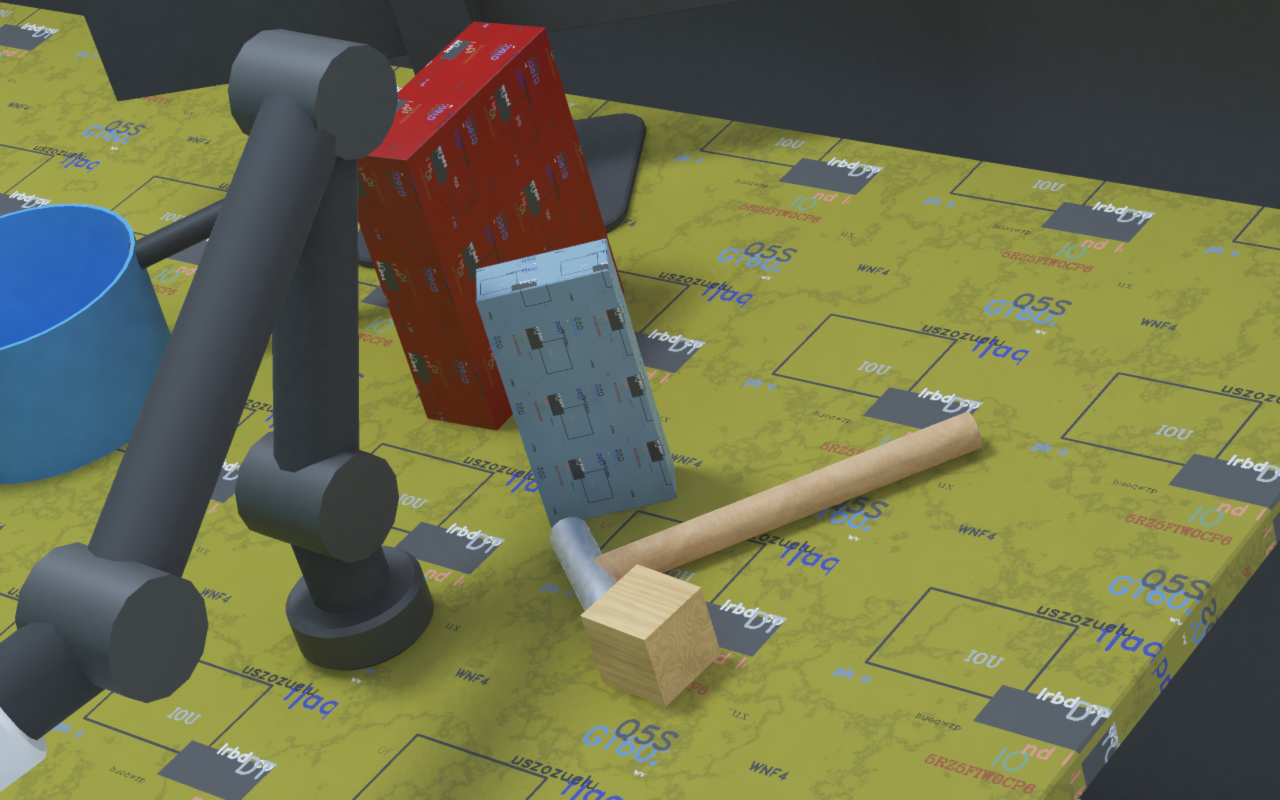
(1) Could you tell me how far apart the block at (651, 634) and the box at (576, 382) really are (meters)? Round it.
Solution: 0.2 meters
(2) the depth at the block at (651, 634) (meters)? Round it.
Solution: 1.9 meters
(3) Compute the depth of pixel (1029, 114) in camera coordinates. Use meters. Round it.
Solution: 2.4 meters
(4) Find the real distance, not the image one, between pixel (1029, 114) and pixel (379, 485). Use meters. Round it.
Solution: 0.7 meters
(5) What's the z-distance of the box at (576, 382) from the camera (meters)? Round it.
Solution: 2.0 meters
